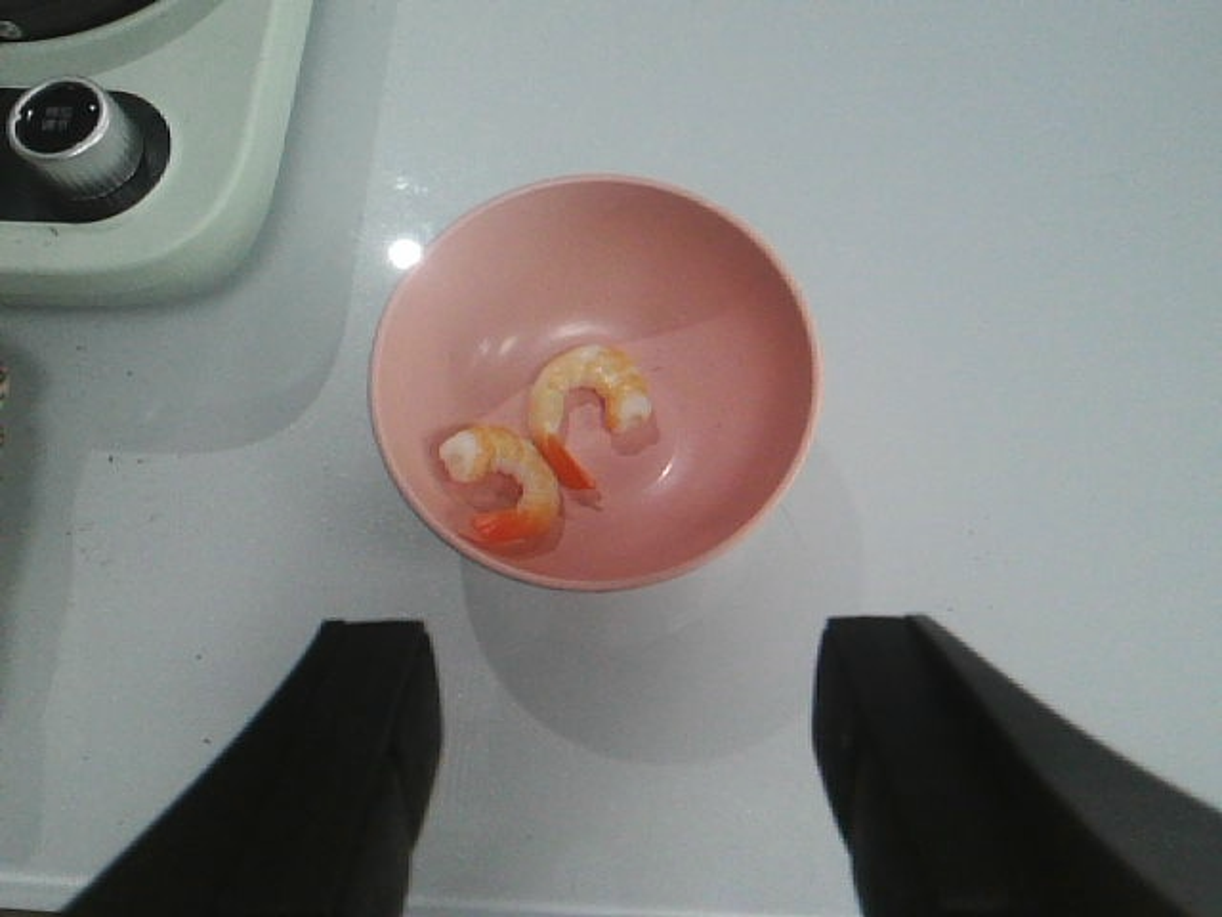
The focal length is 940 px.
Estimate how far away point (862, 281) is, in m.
0.361
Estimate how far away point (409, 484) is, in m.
0.274
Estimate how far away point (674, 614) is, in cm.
32.0
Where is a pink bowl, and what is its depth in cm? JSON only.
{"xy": [587, 258], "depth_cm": 32.5}
